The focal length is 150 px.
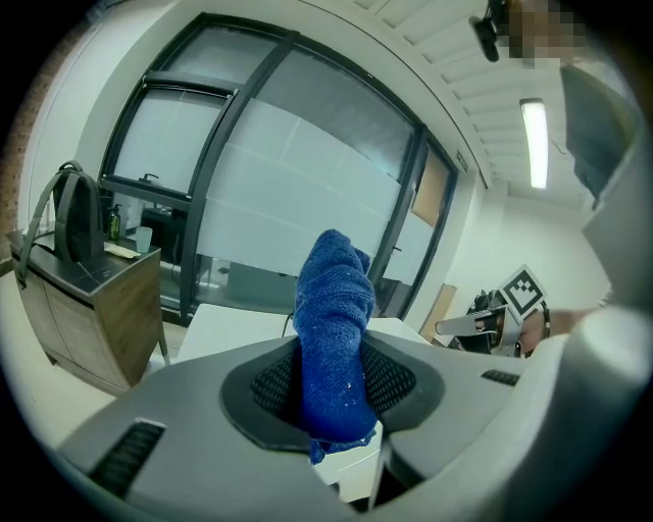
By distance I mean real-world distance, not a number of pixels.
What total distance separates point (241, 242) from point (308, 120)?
3.432 ft

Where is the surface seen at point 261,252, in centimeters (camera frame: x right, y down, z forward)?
(-50.1, -6.0, 111.3)

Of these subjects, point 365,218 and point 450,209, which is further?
point 450,209

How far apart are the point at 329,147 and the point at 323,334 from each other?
133.8 centimetres

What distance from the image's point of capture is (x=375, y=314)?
6.014ft

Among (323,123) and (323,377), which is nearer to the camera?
(323,377)

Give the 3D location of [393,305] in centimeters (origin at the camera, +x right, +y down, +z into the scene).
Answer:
(87.3, 60.4, 192.5)

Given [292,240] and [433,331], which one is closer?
[292,240]

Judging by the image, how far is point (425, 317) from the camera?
1.820m

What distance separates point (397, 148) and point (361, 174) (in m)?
0.569

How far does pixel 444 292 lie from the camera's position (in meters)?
1.771

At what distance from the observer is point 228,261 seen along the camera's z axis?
1.045 m

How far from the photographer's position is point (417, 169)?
4.517 ft

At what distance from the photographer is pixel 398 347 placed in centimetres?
6.8

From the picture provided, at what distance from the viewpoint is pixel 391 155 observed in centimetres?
127.7

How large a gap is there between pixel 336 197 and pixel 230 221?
82.7 cm

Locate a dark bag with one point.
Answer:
(72, 219)

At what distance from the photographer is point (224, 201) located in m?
0.899
